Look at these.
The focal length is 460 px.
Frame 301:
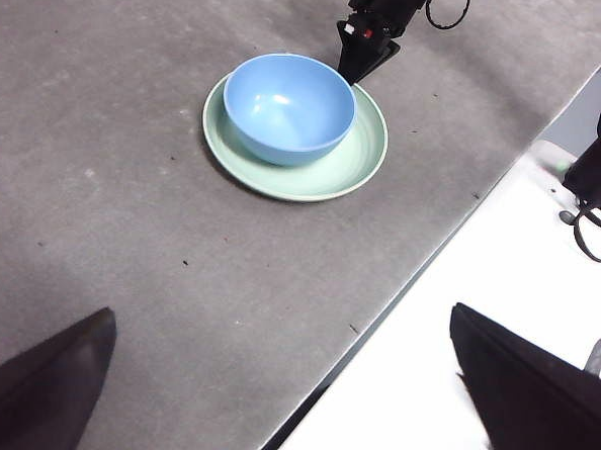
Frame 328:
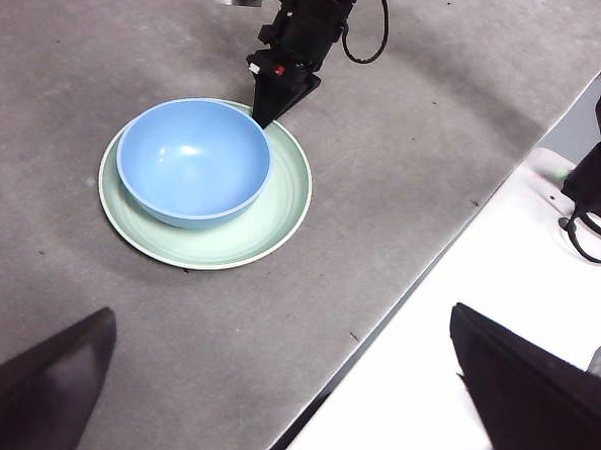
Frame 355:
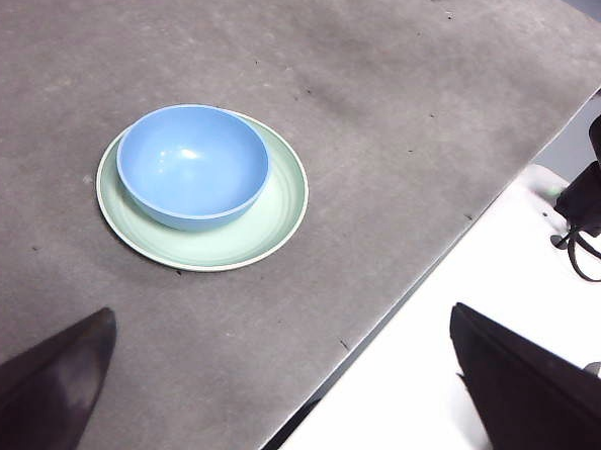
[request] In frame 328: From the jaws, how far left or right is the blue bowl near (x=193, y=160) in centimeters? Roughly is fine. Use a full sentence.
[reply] The left/right gap between the gripper fingers and the blue bowl near (x=193, y=160) measures 9 cm to the left.
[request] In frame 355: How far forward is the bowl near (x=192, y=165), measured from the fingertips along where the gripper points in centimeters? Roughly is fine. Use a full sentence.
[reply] Measured along the approach axis, the fingertips are short of the bowl near (x=192, y=165) by 35 cm.
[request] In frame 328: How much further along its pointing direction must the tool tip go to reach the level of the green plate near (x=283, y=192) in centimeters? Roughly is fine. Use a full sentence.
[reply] Moving straight along its axis, the tool tip reaches the level of the green plate near (x=283, y=192) after 34 cm.
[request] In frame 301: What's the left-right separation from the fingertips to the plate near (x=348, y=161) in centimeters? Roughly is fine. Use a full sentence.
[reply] To be in line with the plate near (x=348, y=161), the fingertips should slide 7 cm to the right.
